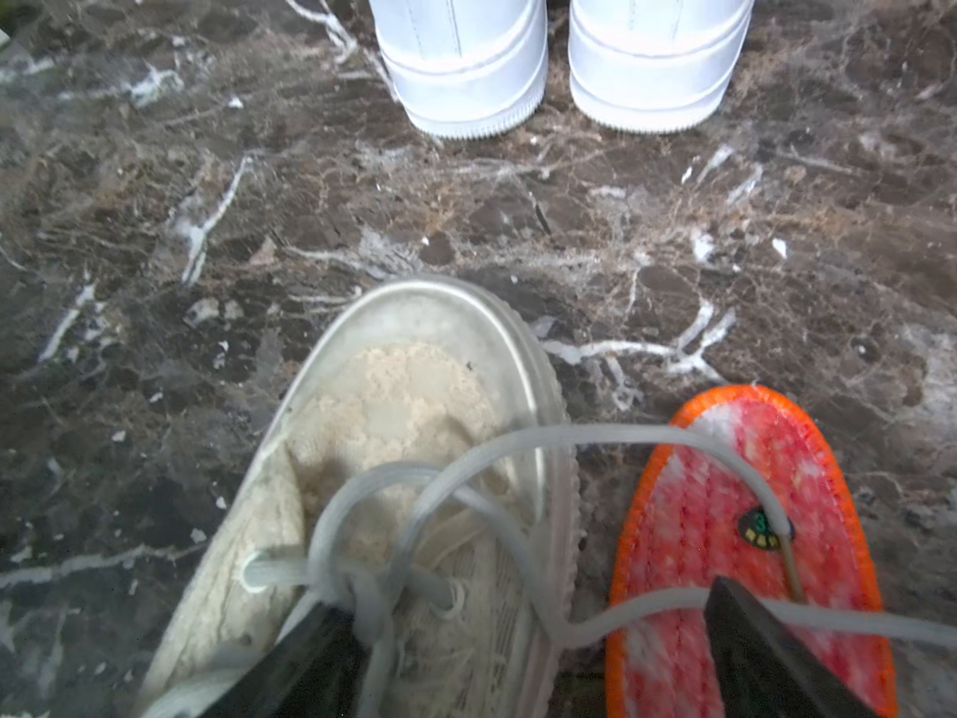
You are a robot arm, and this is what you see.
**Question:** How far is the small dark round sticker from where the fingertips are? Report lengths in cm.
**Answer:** The distance from the fingertips to the small dark round sticker is 7.8 centimeters.

